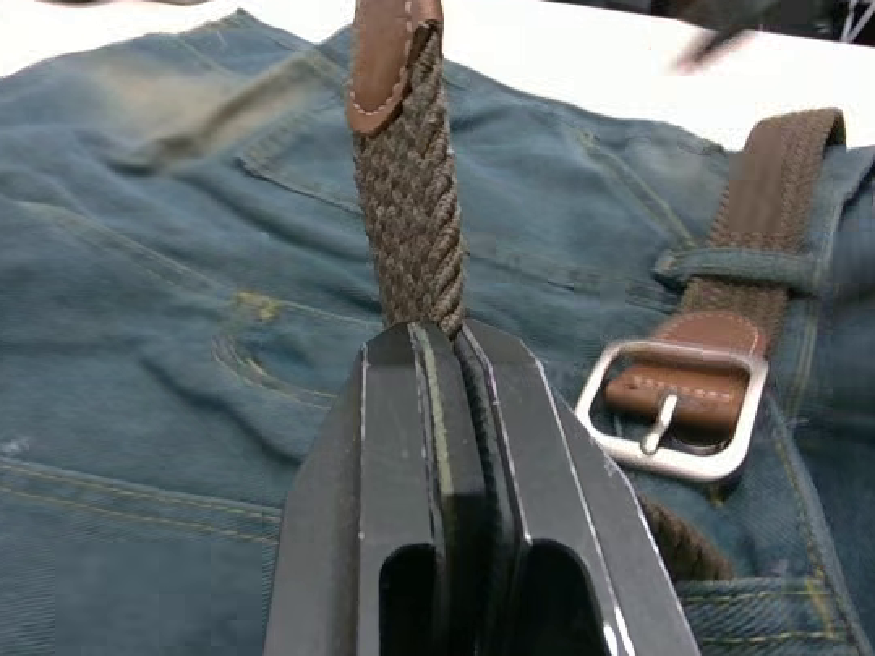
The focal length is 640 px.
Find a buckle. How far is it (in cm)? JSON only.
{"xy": [715, 467], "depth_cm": 14.9}
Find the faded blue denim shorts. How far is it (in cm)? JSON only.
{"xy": [138, 308], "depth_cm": 22.1}
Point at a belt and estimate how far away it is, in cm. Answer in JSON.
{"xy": [694, 381], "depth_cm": 17.7}
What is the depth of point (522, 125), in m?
0.345
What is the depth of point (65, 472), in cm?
16.9
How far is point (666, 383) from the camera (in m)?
0.179
